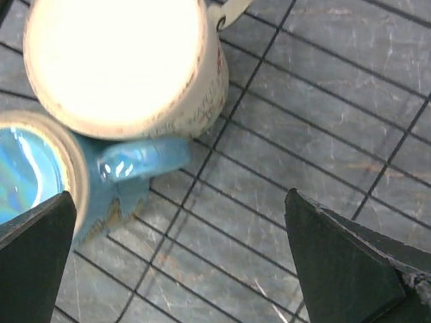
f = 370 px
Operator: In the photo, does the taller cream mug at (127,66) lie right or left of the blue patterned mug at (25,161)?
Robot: right
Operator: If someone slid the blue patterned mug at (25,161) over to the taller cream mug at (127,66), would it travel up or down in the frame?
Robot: up
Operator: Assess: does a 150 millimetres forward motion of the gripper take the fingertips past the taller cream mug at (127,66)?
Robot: Yes.
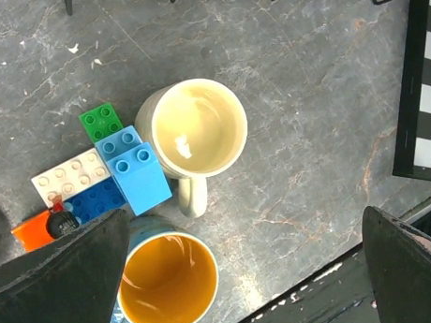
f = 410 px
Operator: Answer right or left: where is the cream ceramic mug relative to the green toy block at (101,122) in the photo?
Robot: right
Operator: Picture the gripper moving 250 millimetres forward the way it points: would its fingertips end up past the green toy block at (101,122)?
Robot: Yes.
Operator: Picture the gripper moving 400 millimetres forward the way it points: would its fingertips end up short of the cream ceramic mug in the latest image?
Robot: No.
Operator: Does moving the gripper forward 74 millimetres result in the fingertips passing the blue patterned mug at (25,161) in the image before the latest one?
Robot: Yes.
